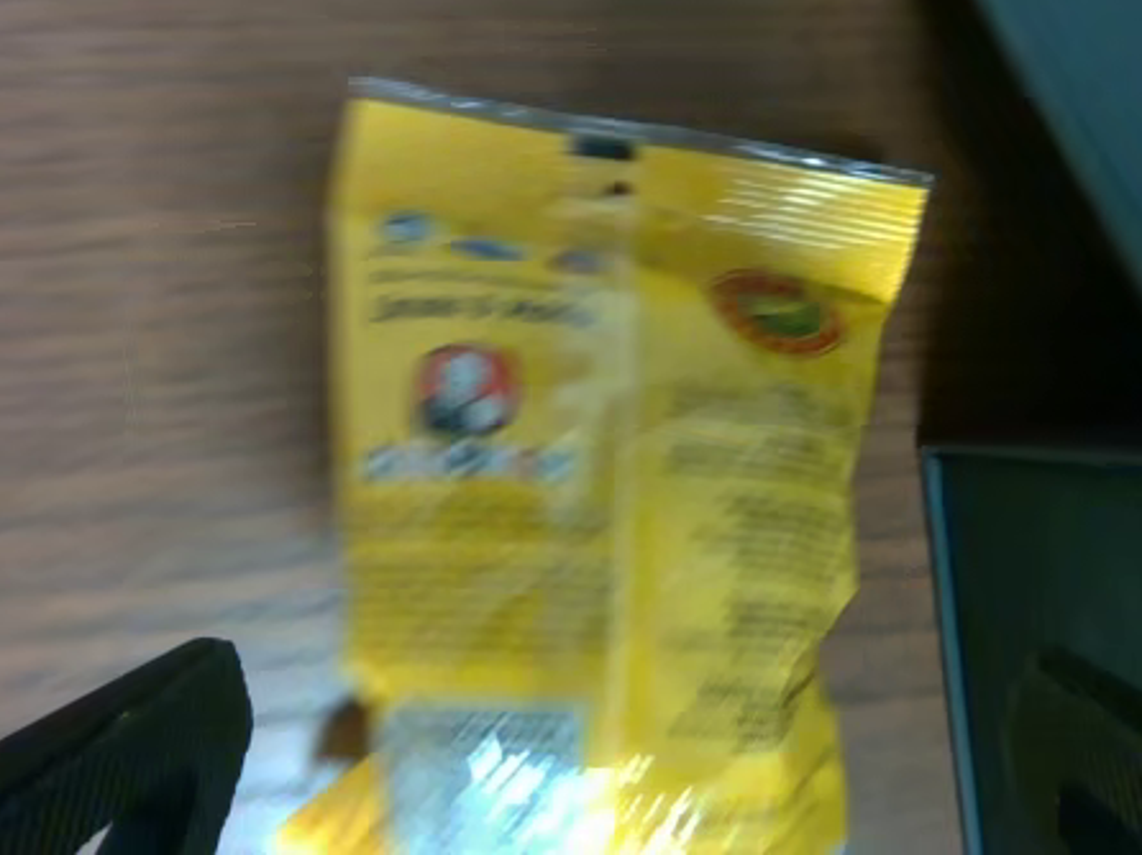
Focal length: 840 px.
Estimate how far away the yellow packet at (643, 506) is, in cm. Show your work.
True size ~ 8.9 cm
Edges: (335, 466), (851, 533)
Size in pixels = sqrt((851 - 335)**2 + (533 - 466)**2) = 520 px
Distance = focal length * true size / size in pixels = 840 * 8.9 / 520 = 14.4 cm
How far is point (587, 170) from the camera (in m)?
0.162
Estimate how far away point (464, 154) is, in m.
0.160
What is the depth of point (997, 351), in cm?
18.8
